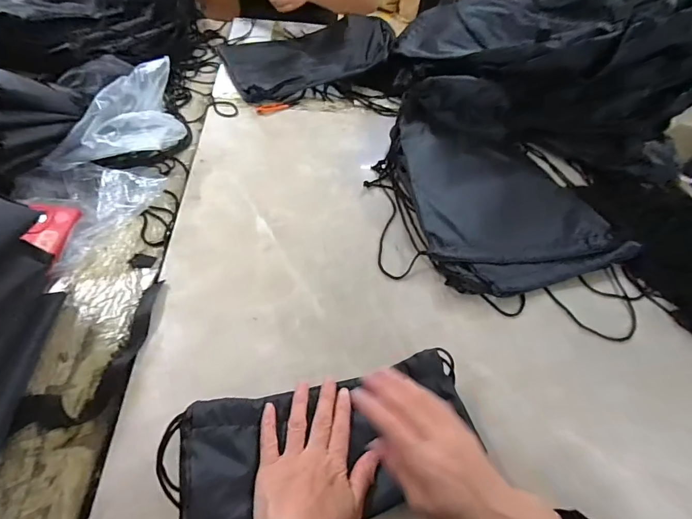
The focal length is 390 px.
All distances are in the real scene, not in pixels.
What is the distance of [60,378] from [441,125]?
70.4 cm

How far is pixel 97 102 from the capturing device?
58.6cm

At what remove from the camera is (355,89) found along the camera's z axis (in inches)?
33.65

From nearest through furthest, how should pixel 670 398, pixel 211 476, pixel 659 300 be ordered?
1. pixel 211 476
2. pixel 670 398
3. pixel 659 300

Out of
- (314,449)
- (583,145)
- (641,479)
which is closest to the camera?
(314,449)

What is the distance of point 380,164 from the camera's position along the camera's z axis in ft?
2.23

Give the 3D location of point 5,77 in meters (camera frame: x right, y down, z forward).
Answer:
(-0.470, -0.251, 0.529)

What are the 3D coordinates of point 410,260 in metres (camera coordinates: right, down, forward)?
(0.093, 0.001, 0.556)

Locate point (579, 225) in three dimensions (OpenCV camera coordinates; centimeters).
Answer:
(36.7, -5.4, 60.7)

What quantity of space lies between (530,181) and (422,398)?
0.47 meters

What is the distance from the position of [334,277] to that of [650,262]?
0.57 m

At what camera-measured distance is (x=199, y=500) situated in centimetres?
31.9

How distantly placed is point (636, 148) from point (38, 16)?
3.550 ft

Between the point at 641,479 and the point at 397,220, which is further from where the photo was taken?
the point at 397,220

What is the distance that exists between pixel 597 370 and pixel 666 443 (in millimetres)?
96

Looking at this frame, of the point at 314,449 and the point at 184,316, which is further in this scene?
the point at 184,316

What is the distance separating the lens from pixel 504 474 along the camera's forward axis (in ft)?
1.29

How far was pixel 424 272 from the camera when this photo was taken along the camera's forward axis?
0.55 meters

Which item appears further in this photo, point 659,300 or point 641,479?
point 659,300

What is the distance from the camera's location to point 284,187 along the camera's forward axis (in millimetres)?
630

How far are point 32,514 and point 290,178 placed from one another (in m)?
0.51

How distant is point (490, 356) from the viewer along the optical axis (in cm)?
47.3

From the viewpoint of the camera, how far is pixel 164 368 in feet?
1.38
